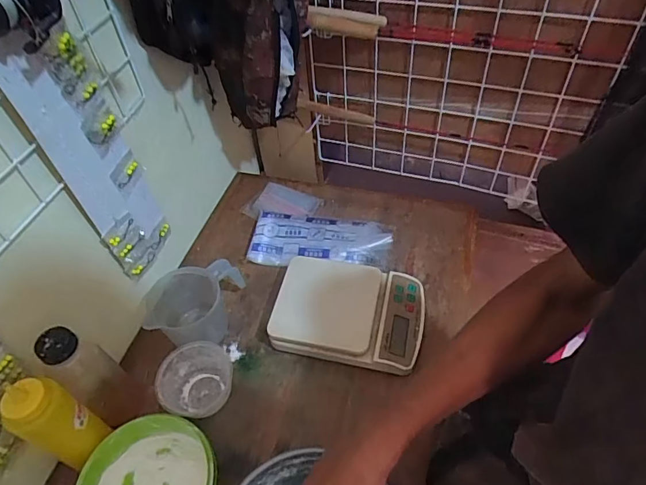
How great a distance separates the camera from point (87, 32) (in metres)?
0.512

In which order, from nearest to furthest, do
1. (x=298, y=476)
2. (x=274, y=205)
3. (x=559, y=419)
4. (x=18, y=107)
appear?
(x=559, y=419) < (x=18, y=107) < (x=298, y=476) < (x=274, y=205)

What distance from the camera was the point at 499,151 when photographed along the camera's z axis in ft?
2.597

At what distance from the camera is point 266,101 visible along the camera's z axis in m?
0.692

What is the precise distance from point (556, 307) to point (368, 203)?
0.494 meters

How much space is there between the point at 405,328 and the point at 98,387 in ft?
1.363

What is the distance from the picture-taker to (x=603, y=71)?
633 mm

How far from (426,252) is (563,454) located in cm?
48.4

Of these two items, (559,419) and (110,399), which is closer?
(559,419)

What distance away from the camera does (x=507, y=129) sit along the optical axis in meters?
0.753

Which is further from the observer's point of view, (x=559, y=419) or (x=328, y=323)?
(x=328, y=323)

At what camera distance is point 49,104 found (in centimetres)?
45.6

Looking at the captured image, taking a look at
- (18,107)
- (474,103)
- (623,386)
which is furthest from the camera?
(474,103)

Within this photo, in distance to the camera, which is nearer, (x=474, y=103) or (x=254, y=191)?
(x=474, y=103)

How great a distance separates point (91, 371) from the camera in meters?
0.542

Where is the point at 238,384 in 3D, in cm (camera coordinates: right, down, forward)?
(-12.0, 20.3, 64.4)

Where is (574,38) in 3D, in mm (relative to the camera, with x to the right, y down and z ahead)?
(340, -276, 610)

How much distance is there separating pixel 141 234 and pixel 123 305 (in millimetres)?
131

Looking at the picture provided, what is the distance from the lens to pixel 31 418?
46.4cm

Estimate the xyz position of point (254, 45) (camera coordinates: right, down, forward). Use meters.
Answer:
(-0.092, -0.263, 0.601)

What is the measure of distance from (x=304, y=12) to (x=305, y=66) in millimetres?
124

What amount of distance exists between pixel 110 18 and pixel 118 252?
0.294 meters

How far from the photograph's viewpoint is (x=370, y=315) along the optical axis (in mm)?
667
